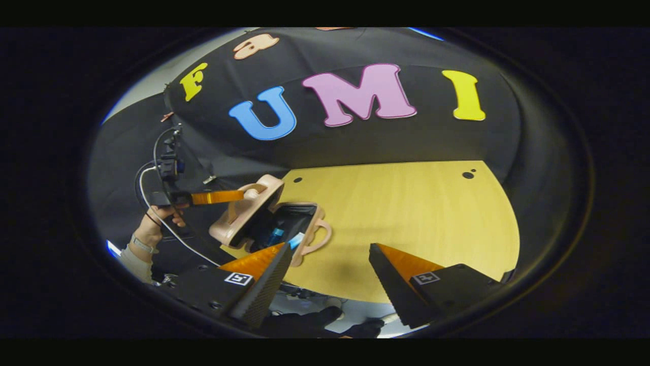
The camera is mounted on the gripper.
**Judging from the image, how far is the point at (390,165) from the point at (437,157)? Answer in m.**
It's about 0.271 m.

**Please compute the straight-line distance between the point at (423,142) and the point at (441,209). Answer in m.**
They're about 0.365 m apart.

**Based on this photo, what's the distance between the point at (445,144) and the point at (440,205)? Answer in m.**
~0.360 m

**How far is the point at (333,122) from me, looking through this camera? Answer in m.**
It's roughly 0.617 m from the lens.

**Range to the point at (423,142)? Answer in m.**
About 0.552 m from the camera.

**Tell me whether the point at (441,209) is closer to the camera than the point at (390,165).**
yep

